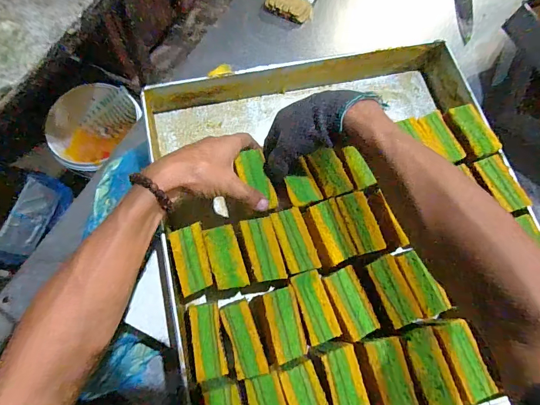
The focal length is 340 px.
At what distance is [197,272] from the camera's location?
370 millimetres

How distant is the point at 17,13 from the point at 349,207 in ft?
2.838

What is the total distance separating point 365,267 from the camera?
0.393m

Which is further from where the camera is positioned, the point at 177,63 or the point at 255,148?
the point at 177,63

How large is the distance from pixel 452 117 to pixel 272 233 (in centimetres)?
29.3

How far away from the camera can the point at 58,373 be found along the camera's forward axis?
0.861 feet

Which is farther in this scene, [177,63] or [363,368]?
[177,63]

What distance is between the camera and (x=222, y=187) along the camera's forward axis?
1.123ft

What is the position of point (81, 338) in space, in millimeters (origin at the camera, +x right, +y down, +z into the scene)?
(-153, 110, 272)

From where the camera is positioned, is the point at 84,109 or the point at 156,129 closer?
the point at 156,129

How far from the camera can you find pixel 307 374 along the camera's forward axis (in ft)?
1.184

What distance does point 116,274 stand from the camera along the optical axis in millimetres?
290

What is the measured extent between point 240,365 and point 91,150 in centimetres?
110.9

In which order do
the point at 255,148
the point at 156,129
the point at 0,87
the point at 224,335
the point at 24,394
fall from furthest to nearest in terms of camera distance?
the point at 0,87 > the point at 156,129 > the point at 255,148 > the point at 224,335 > the point at 24,394

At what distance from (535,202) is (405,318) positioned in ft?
1.472

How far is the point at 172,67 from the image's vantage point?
148.0 cm

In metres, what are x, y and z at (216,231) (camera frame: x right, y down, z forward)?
(-0.062, 0.033, 0.386)

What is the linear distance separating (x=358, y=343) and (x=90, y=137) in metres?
1.162

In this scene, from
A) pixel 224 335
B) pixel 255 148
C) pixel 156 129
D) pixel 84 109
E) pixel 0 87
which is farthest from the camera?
pixel 84 109

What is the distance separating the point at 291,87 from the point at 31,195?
35.59 inches

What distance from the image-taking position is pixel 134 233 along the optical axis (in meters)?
0.304

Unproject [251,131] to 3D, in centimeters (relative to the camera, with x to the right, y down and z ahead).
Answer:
(-2.8, -10.3, 48.5)

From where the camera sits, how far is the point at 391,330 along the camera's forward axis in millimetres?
376
